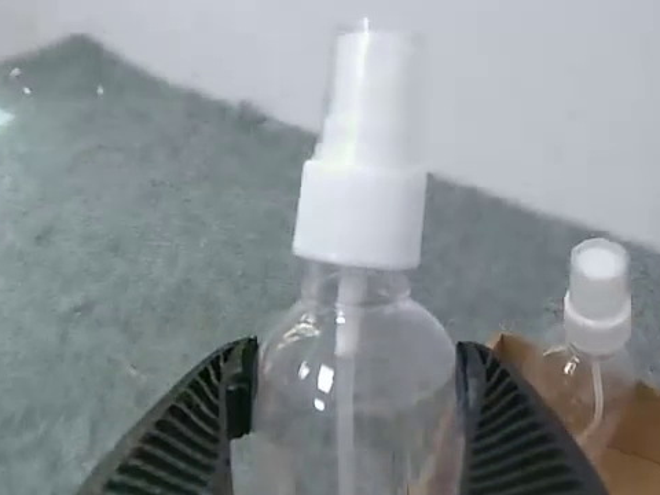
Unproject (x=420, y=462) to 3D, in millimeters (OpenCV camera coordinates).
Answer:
(18, 42, 122)

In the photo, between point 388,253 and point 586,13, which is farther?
point 586,13

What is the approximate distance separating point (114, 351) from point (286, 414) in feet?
1.03

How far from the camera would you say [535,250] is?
481 millimetres

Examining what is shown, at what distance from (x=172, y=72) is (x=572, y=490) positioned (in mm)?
657

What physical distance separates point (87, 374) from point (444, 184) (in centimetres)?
32.1

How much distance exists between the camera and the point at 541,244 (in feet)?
1.60

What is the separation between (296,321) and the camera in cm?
12.4

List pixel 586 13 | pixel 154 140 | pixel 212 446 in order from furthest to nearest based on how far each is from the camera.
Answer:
1. pixel 154 140
2. pixel 586 13
3. pixel 212 446

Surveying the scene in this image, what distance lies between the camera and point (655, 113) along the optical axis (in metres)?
0.42

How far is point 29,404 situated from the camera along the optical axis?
381 millimetres

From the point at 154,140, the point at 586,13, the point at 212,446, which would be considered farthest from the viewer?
the point at 154,140

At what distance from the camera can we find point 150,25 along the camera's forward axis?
2.159 feet

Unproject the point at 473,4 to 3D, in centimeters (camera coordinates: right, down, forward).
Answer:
(10.6, -17.9, 44.8)

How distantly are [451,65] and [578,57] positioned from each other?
10.1 centimetres

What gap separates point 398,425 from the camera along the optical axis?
0.12 metres

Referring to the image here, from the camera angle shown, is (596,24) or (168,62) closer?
(596,24)

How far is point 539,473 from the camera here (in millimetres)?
88

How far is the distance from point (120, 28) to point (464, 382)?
26.72 inches

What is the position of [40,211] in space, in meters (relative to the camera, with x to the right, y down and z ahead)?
(-0.224, -0.029, 0.503)

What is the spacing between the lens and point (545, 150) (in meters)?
0.49

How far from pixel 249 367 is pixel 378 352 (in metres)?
0.03
